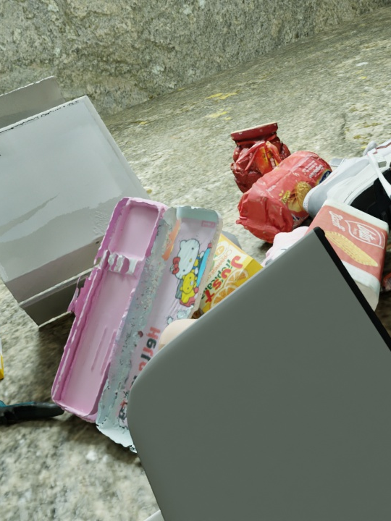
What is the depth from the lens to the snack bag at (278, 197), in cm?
85.8
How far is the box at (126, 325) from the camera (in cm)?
57.2
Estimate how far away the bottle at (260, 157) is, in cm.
96.4
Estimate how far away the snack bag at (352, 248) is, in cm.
60.3
